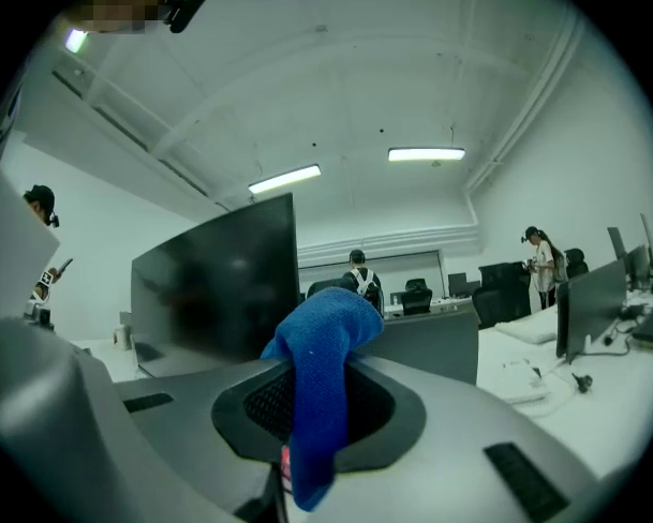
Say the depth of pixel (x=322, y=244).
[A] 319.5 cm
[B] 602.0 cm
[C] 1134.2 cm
A

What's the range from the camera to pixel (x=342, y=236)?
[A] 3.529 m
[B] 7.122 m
A

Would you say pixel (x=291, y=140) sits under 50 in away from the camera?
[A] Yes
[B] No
B

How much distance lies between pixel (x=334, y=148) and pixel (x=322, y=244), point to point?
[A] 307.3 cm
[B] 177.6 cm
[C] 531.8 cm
B

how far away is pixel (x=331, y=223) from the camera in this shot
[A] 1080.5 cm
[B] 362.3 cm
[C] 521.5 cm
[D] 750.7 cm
B

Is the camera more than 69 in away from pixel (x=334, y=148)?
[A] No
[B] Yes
B

